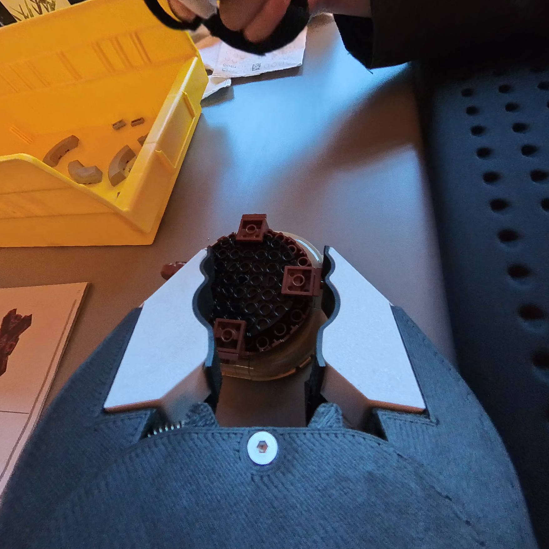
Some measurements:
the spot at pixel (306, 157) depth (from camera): 226mm
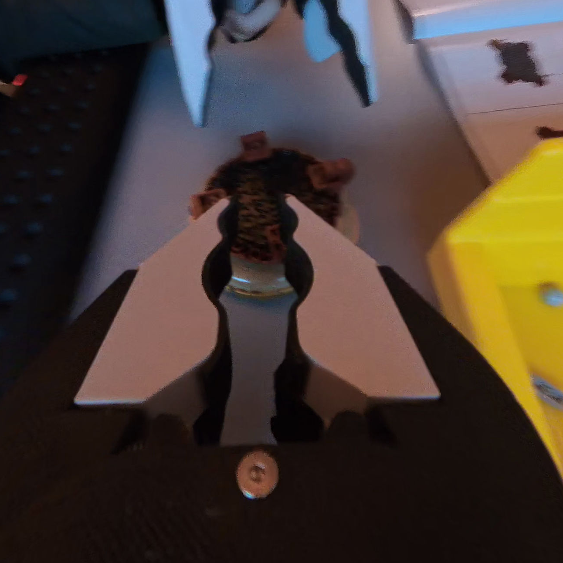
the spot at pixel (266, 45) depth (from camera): 293mm
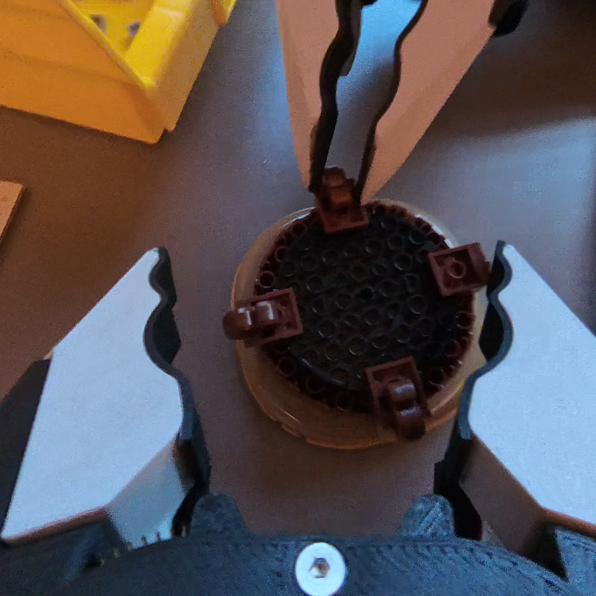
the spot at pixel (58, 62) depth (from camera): 153mm
